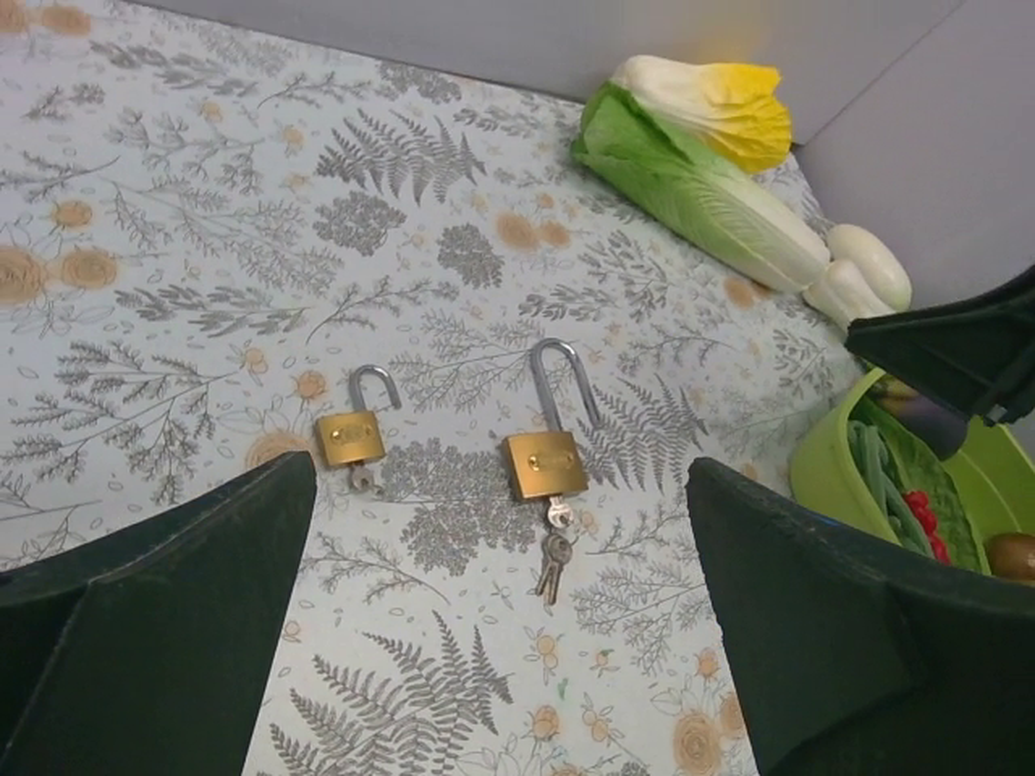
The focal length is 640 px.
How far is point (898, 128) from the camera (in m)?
0.786
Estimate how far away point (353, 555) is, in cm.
36.9
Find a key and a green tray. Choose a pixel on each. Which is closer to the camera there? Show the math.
Key: pixel (555, 545), depth: about 43.3 cm
Green tray: pixel (993, 472), depth: about 64.8 cm
Compare the depths: 43.3 < 64.8
Answer: key
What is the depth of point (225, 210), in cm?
42.7
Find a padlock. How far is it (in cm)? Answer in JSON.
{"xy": [544, 456], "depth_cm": 44.1}
